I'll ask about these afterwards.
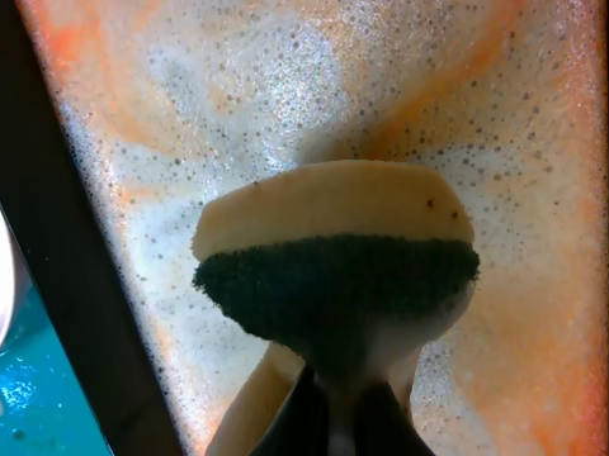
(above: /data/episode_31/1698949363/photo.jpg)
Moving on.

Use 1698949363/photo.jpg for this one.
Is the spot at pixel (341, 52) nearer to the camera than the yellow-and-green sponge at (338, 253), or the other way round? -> The yellow-and-green sponge at (338, 253).
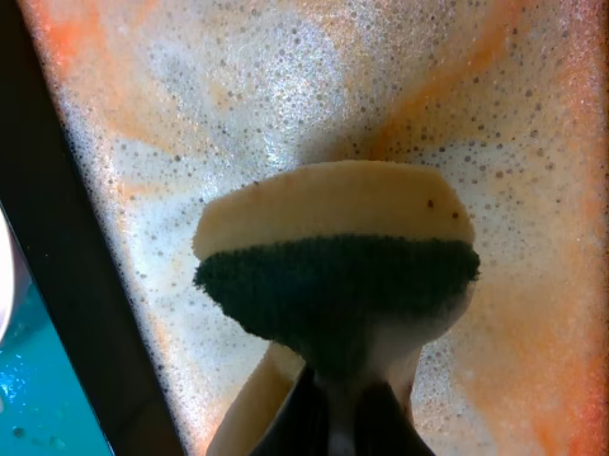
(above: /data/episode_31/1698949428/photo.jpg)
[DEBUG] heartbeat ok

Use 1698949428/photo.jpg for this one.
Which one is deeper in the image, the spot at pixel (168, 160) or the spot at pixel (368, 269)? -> The spot at pixel (168, 160).
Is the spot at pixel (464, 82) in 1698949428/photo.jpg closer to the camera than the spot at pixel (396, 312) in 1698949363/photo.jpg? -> No.
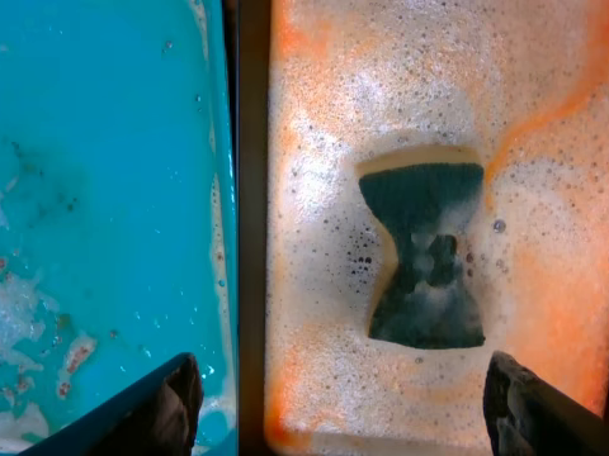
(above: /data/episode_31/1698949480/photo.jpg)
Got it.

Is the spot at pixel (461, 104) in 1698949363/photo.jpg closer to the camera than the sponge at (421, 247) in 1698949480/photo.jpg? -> Yes.
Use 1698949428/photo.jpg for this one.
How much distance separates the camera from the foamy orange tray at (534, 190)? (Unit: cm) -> ~12.9 cm.
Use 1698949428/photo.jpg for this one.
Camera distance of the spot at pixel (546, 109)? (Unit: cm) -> ~12.1 cm.
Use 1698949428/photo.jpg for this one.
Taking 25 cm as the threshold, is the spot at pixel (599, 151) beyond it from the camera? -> No.
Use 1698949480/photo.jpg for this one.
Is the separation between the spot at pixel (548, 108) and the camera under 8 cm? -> No.
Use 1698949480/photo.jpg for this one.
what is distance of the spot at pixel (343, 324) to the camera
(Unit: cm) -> ~21.1 cm.
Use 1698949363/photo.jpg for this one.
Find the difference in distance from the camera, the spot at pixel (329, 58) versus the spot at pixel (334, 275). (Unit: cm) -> ~4.9 cm.
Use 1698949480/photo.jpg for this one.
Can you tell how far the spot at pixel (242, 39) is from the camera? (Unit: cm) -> ~19.0 cm.
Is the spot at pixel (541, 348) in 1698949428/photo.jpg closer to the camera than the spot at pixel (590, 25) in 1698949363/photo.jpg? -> No.
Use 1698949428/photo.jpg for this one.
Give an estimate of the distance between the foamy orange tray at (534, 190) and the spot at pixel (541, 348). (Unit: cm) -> ~6.2 cm.
